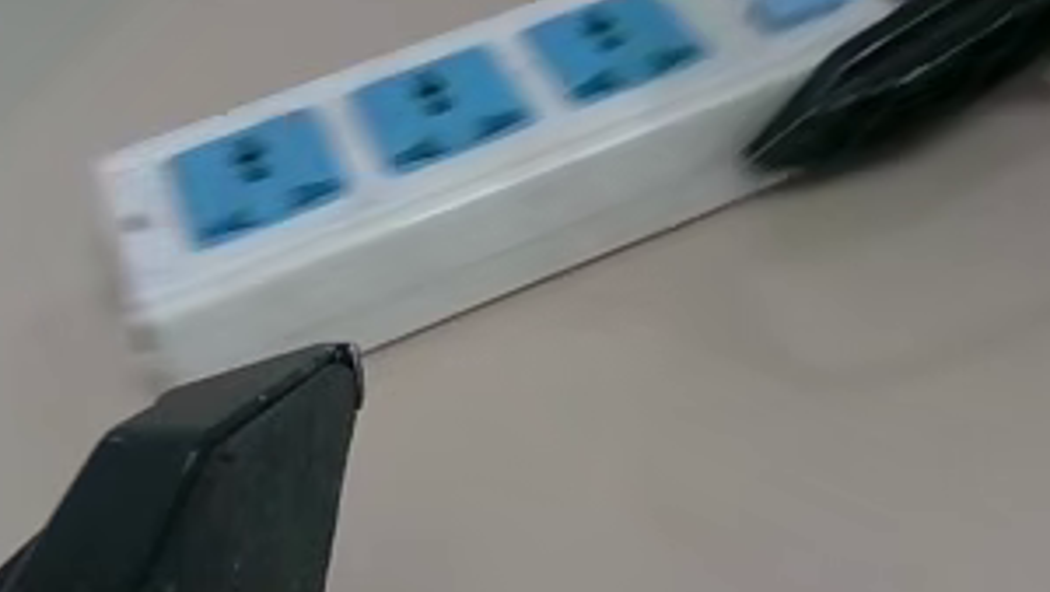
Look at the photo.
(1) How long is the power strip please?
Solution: 0.159 metres
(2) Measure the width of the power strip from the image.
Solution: 0.060 metres
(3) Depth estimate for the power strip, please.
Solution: 0.281 metres
